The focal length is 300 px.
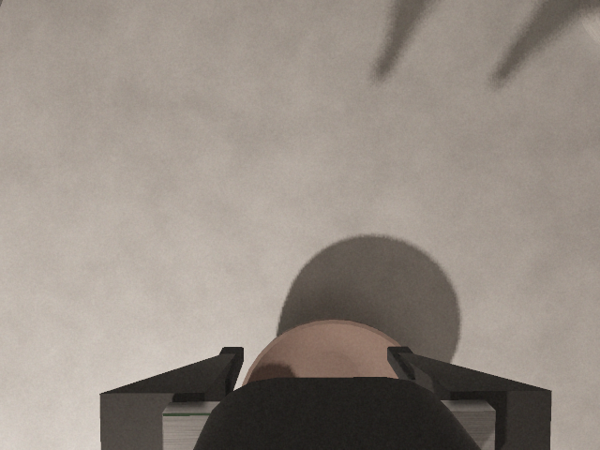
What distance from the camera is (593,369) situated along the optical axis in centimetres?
26.8

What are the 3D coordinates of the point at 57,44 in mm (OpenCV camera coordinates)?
(-215, -160, 266)

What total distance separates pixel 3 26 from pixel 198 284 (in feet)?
0.939

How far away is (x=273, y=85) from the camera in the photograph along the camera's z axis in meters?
0.264

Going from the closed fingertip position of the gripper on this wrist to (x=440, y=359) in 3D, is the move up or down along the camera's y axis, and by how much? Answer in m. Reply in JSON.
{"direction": "down", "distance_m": 0.059}

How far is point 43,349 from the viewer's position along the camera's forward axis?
0.899 feet

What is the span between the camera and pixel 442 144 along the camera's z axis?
0.866 ft

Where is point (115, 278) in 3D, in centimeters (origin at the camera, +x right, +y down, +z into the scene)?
(-16.7, 4.9, 27.1)

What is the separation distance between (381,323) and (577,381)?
0.183 metres

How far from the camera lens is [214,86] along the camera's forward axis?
0.265 metres

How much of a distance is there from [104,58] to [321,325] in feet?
0.982

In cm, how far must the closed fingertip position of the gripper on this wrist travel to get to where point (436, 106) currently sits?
23.3

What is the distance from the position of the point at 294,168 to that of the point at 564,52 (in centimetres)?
25.4

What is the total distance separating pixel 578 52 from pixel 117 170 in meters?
0.417

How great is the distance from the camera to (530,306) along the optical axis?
10.52 inches

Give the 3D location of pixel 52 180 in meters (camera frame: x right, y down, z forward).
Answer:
(-0.222, -0.040, 0.269)

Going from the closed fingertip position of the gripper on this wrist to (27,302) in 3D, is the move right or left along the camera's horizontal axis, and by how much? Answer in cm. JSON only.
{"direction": "left", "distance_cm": 25.5}

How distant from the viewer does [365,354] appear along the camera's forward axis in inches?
10.39

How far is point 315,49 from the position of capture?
0.263 meters

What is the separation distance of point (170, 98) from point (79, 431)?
31.5cm

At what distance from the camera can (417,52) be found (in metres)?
0.262

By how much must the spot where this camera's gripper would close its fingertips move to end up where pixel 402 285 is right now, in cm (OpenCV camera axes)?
(8.4, -0.8, 12.3)
